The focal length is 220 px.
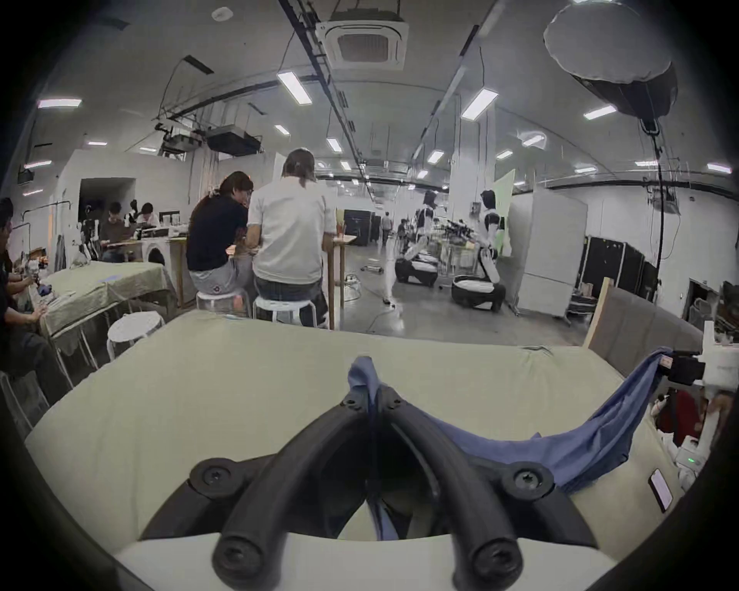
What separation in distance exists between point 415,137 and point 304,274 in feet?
23.368

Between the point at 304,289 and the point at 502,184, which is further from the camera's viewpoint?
the point at 502,184

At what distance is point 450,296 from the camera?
3055 millimetres

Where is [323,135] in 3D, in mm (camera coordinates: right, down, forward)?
(-1479, -5042, 5558)

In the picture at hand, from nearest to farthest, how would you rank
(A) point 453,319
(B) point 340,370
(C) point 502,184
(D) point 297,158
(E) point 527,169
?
(B) point 340,370 → (D) point 297,158 → (A) point 453,319 → (C) point 502,184 → (E) point 527,169

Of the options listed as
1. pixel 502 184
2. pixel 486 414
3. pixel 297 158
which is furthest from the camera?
pixel 502 184

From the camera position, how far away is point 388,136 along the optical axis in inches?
233.01

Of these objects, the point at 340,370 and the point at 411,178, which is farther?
the point at 411,178

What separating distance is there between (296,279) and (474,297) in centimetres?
219.8

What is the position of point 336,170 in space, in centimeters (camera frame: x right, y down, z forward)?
(-113.6, -423.9, 653.9)

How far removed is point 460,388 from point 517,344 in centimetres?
170.6

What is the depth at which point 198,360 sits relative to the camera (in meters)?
0.494

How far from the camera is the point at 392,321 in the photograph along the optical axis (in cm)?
206.1

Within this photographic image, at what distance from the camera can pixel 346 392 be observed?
1.628ft

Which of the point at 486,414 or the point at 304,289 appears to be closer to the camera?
the point at 486,414

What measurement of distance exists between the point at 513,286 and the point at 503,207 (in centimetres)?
128.6

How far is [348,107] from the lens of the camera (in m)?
4.852

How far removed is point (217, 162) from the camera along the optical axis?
16.246 feet

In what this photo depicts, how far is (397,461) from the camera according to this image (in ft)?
0.251

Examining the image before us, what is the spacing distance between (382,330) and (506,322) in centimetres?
155.5

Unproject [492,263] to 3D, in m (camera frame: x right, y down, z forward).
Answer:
(1.575, -0.418, 2.529)

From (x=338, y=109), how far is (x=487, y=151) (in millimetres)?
3923

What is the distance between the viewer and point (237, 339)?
0.635 m
